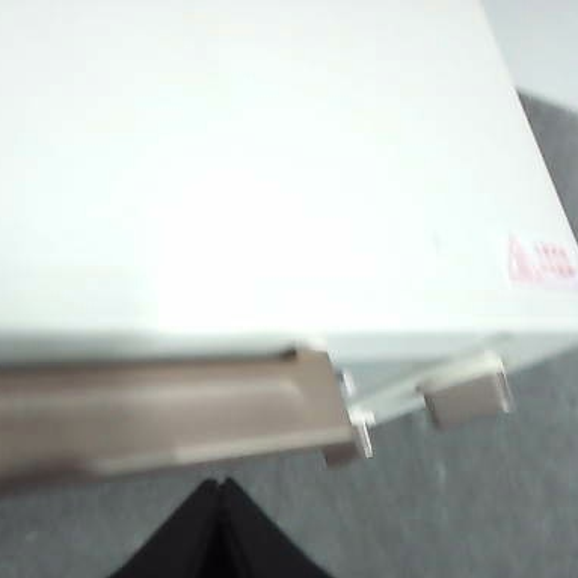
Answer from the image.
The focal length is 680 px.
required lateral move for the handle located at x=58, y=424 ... left
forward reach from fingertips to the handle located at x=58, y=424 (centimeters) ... 2.3
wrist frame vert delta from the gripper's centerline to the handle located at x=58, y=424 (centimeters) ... up by 1.0
